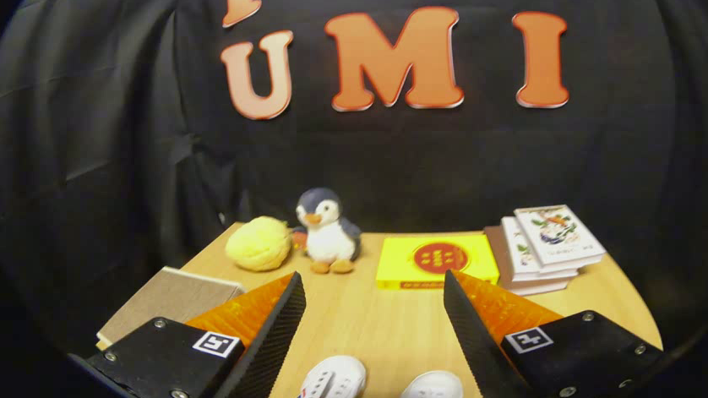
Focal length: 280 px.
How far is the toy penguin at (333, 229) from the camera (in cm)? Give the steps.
True size ≈ 12.0 cm
Endpoints: (306, 236), (355, 224)
Apparent size = √((355 - 306)² + (236 - 224)²) = 50 px
Depth = focal length × true size / apparent size = 280 × 12.0 / 50 = 67.2 cm
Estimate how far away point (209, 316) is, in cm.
8.3
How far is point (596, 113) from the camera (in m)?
0.601
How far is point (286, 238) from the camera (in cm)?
65.3
